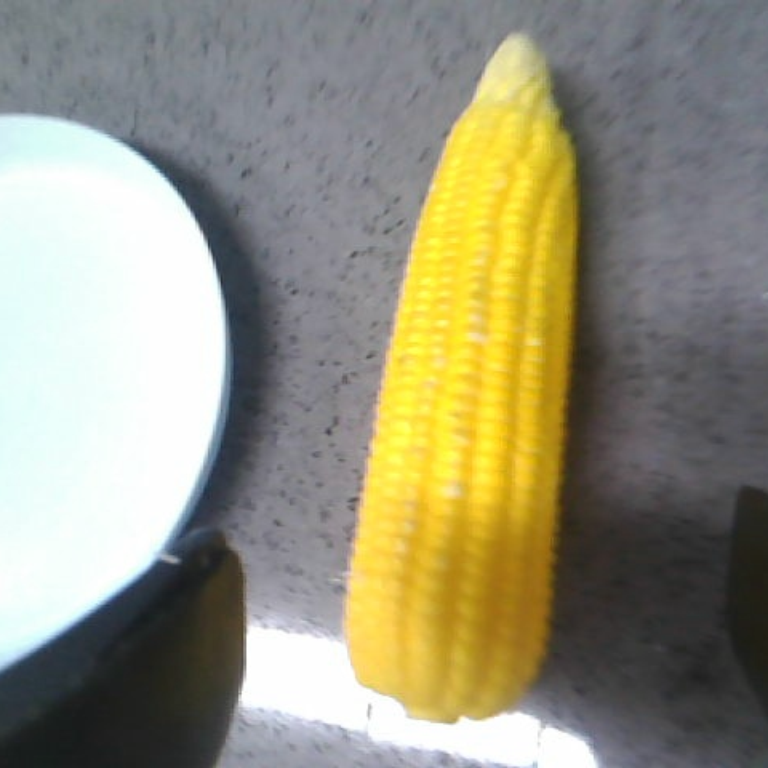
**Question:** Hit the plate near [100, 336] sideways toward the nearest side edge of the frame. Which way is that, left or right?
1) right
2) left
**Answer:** 2) left

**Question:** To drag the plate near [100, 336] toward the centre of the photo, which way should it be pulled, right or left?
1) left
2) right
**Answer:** 2) right

